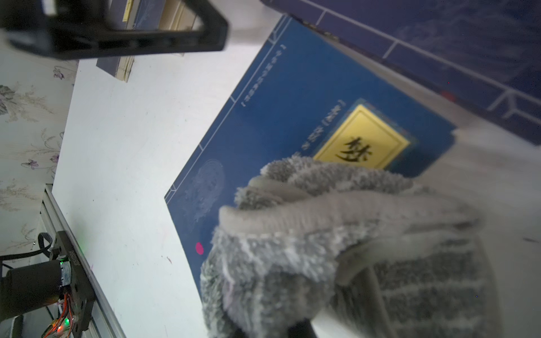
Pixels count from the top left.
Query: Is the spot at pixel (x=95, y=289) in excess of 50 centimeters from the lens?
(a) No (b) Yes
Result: (a)
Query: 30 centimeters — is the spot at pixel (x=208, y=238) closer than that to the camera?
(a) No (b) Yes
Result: (b)
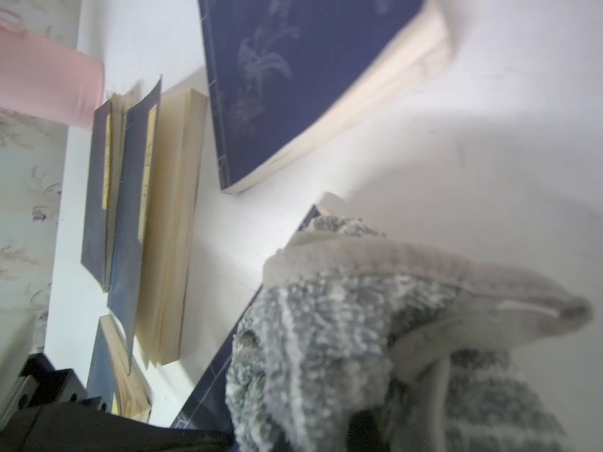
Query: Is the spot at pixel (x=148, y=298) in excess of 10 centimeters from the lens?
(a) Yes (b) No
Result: (a)
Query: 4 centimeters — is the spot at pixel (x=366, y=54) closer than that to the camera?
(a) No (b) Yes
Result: (a)
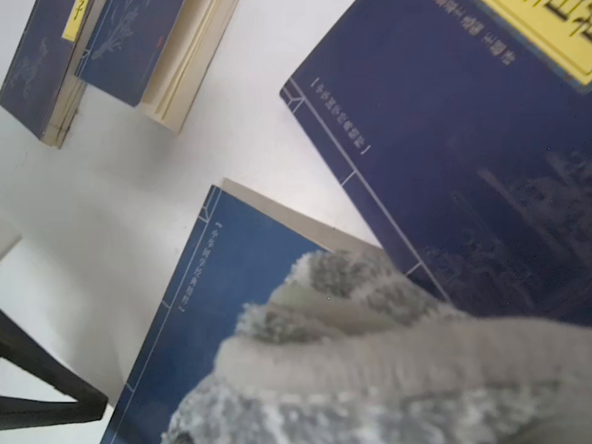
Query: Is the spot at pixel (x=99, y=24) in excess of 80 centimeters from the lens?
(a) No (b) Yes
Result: (a)
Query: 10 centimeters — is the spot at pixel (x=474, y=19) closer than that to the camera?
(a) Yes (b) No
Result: (b)
